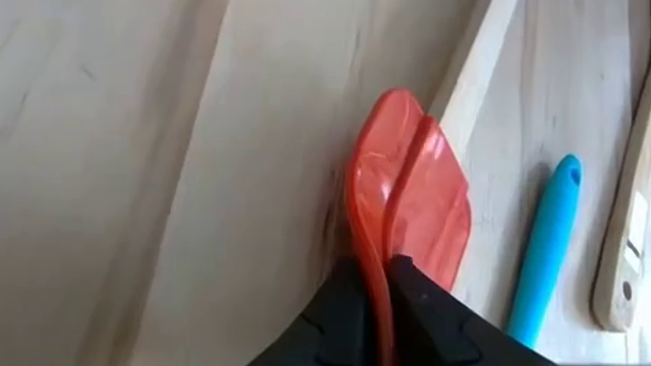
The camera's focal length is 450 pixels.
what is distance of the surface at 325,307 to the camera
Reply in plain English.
Depth: 0.076 m.

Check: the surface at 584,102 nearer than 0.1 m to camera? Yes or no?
No

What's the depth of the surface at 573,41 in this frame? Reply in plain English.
0.190 m, roughly.

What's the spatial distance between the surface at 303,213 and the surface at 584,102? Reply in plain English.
I get 0.151 m.

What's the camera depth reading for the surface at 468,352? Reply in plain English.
0.061 m from the camera.

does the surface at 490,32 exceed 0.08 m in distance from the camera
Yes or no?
Yes

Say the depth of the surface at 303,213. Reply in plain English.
It's roughly 0.103 m from the lens.

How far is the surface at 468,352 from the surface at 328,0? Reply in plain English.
Around 0.090 m, point to point.

